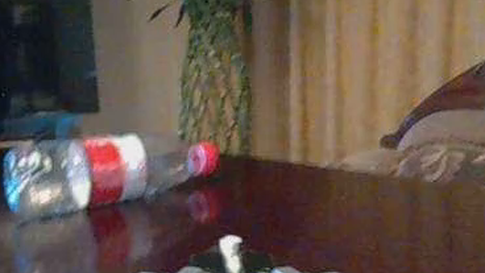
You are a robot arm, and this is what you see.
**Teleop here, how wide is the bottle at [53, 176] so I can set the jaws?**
6.2 cm

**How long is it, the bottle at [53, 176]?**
21.1 cm

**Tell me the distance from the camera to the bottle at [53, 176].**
44.9 cm

